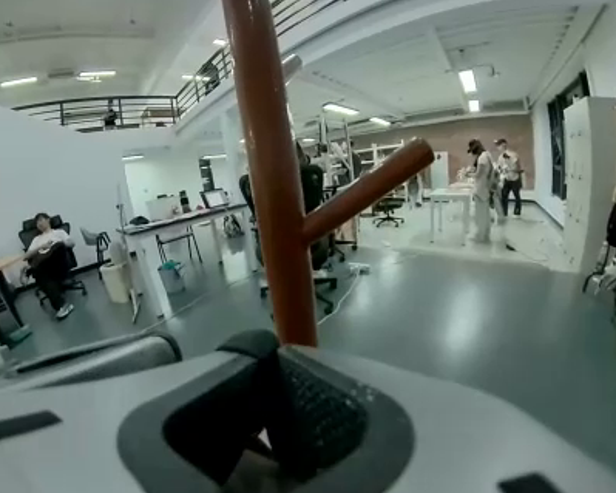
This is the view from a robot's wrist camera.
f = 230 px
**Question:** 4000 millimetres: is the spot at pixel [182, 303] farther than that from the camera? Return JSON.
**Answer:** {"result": false}

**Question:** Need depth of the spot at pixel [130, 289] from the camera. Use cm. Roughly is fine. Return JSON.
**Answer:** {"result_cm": 202}

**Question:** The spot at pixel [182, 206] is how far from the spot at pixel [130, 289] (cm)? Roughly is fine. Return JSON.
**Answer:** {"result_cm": 108}

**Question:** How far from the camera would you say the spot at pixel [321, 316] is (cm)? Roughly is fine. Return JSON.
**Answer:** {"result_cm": 166}

